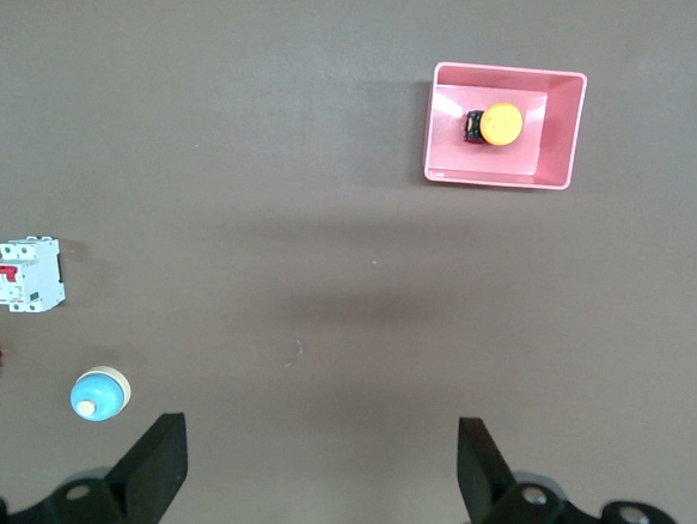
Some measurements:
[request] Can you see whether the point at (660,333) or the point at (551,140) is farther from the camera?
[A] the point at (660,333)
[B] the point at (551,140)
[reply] [A]
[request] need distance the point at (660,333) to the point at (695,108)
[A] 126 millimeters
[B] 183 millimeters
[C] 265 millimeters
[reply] [C]
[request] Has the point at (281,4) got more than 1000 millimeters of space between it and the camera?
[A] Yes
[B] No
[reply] [B]
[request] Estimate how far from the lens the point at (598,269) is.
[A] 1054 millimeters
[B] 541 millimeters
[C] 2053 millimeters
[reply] [B]
